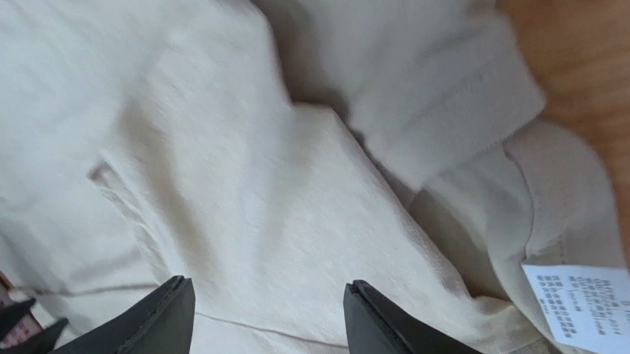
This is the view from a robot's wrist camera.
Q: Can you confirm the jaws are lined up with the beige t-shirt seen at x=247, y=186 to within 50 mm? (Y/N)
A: Y
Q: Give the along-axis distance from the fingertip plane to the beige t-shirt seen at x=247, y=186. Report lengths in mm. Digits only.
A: 73
